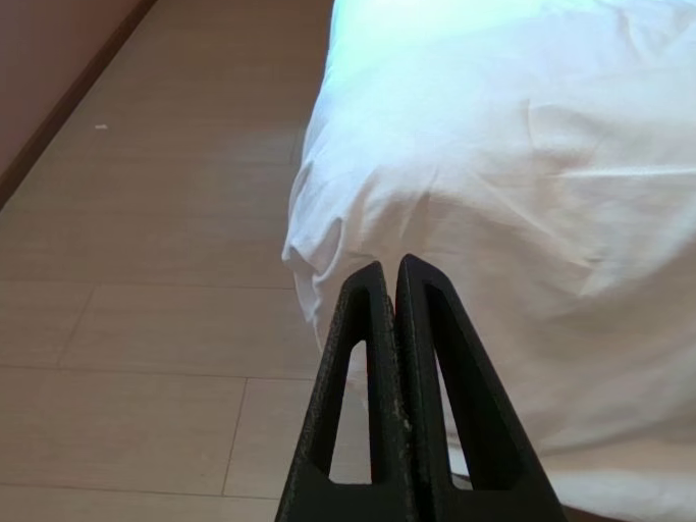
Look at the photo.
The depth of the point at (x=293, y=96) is 1624 millimetres.
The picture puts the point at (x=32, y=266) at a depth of 1161 millimetres.
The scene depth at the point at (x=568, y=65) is 433 millimetres.
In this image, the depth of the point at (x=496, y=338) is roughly 428 millimetres.
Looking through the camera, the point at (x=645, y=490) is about 475 millimetres away.
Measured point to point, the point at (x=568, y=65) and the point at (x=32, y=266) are 1020 millimetres apart.
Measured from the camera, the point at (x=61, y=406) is 926 millimetres away.
